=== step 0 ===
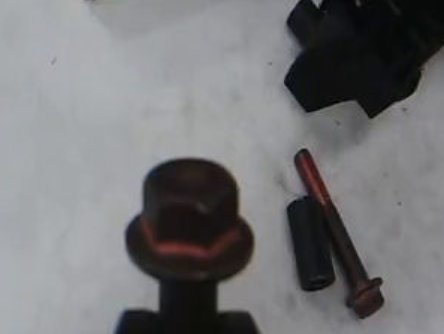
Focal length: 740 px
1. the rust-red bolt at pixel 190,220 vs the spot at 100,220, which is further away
The spot at 100,220 is deeper.
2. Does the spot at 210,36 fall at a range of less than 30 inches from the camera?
Yes
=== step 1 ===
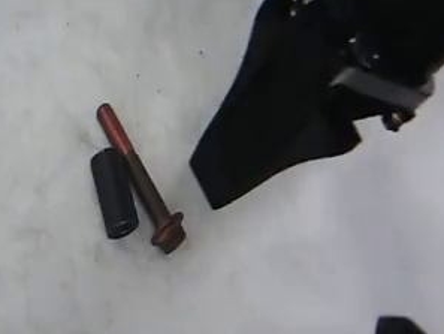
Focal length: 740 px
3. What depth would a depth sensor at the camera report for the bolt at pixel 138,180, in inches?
14 inches from the camera.
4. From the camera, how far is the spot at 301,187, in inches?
I'd say 16 inches.
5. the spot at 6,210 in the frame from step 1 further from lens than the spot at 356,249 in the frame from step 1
No
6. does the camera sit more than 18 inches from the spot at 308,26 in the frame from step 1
No
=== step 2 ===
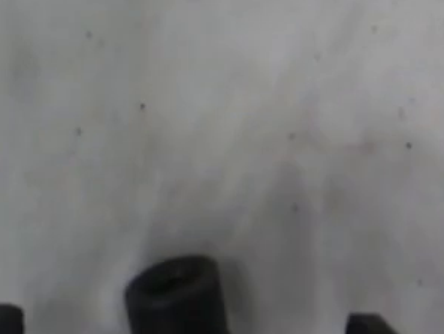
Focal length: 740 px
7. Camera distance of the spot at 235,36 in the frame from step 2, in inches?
Roughly 6 inches from the viewpoint.
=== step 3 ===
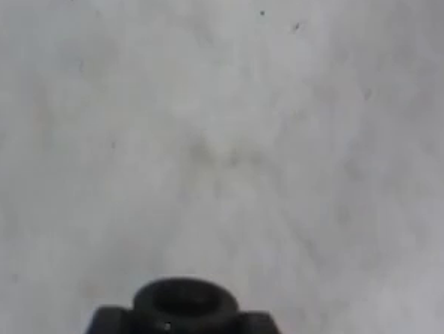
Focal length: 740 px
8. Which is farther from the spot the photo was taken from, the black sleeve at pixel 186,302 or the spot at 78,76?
Farther: the spot at 78,76
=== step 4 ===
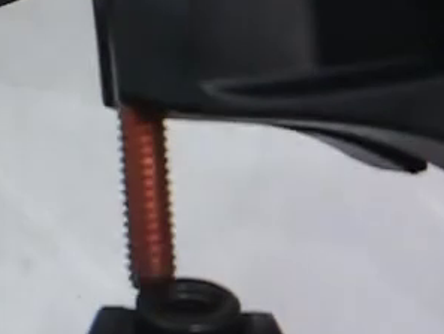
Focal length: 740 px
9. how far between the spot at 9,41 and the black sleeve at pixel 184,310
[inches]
Straight line: 18 inches.
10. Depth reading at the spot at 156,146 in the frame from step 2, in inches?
It's about 6 inches away.
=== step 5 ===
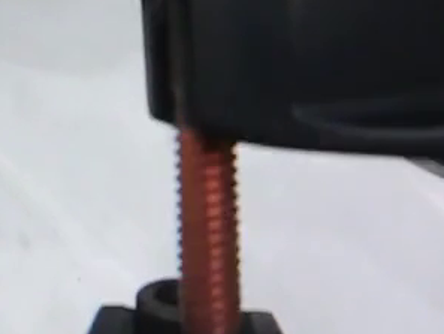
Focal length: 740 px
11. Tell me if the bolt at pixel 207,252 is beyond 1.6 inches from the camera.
Yes
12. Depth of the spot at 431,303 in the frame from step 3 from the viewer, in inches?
It's 11 inches away.
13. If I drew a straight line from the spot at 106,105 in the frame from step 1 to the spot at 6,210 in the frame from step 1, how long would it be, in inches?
Around 3 inches, point to point.
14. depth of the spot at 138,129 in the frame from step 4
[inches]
About 5 inches.
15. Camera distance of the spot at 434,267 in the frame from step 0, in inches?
15 inches or so.
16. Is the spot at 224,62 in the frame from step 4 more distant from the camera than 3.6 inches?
Yes
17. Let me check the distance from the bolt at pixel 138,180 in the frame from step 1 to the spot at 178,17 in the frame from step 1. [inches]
5 inches
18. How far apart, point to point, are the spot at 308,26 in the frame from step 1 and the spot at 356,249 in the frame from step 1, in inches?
Close to 7 inches.
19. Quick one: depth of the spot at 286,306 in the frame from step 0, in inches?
Approximately 14 inches.
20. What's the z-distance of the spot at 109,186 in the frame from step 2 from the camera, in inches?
Roughly 6 inches.
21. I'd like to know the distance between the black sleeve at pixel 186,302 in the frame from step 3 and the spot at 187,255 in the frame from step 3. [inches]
Straight line: 6 inches.
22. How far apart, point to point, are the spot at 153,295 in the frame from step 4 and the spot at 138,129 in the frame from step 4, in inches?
1 inch
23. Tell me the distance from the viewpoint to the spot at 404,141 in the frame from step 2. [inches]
It's about 7 inches away.
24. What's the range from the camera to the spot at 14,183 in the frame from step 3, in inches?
10 inches or so.
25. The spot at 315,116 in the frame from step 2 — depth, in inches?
About 6 inches.
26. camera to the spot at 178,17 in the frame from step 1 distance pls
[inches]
The camera is 17 inches from the spot at 178,17 in the frame from step 1.
